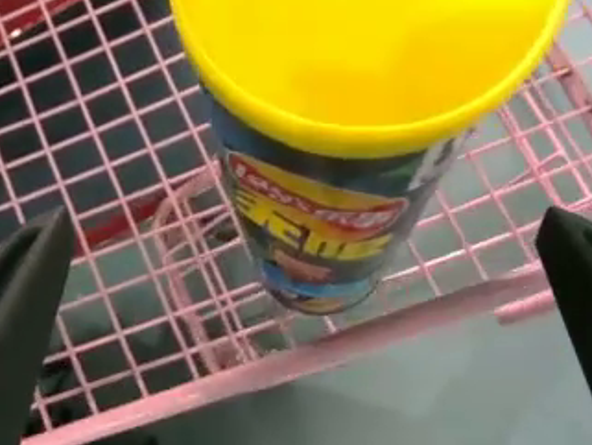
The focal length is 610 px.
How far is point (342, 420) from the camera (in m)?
0.834
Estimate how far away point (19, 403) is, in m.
0.097
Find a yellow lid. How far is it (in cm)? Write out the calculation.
Position in the image: (366, 24)
Opposite edges: (181, 37), (552, 37)
Size in pixels = 552 - 181 = 371 px
Actual size ~ 6.2 cm
Depth = focal length * actual size / size in pixels = 610 * 6.2 / 371 = 10.2 cm
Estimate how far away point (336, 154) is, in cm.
10.8
